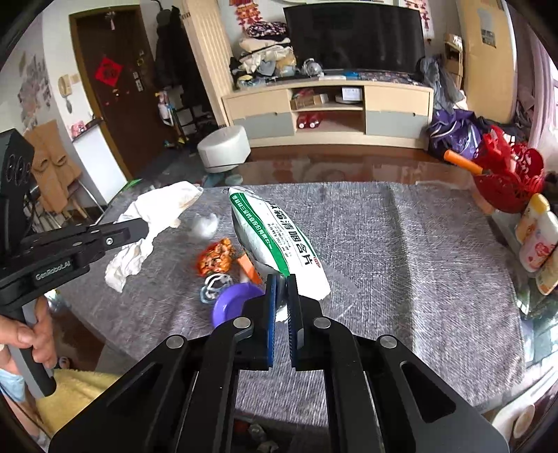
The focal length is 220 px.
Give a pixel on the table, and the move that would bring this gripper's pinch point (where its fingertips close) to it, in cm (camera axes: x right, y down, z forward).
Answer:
(418, 261), offset (19.3, 0.8, 12.2)

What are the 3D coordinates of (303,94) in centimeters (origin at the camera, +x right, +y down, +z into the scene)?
(17.2, -93.7, 128.0)

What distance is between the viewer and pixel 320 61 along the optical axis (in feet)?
4.122

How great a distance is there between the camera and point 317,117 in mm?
1428

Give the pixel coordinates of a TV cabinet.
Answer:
(327, 110)

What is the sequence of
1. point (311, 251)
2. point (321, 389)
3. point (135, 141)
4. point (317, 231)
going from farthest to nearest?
point (135, 141), point (317, 231), point (321, 389), point (311, 251)

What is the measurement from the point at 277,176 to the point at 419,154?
1252 millimetres

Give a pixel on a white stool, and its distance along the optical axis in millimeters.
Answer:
[223, 152], 1204 millimeters

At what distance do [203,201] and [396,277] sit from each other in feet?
1.327

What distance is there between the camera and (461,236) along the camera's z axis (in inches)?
10.14

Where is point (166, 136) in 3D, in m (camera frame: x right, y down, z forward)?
(-1.276, -1.059, 2.052)

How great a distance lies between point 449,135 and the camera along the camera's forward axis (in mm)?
962

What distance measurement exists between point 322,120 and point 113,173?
180.1 cm

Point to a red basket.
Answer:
(505,184)

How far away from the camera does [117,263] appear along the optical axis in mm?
139

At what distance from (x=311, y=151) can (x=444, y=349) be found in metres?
1.392

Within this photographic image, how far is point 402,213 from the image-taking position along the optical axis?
1.028 ft

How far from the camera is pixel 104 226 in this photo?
0.123 m

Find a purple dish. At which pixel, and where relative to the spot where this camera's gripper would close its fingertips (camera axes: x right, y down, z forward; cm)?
[232, 303], offset (-5.9, 5.7, 12.6)

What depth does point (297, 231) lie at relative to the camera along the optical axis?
0.155m

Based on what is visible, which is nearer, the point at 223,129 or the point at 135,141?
the point at 223,129

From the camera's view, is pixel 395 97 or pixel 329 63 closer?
pixel 395 97
